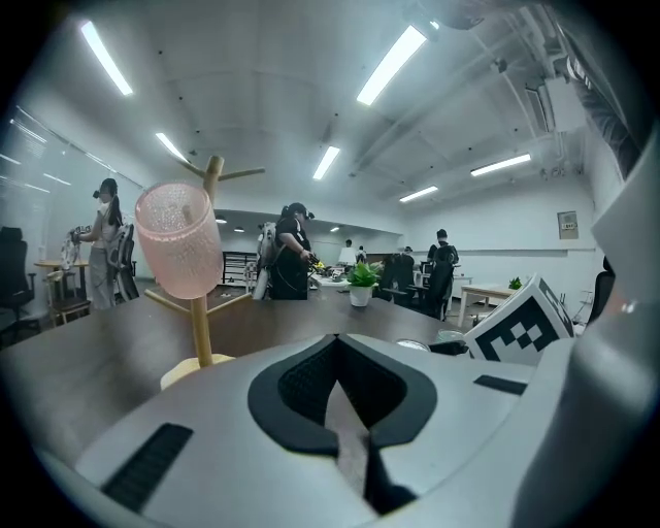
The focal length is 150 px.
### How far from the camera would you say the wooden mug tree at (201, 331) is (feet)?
0.5ft

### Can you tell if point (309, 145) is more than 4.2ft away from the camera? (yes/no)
Yes

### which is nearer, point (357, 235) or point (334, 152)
Point (334, 152)

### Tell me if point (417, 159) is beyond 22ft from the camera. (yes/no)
No

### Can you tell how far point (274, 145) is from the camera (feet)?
10.1ft

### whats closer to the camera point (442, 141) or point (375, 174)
Point (442, 141)

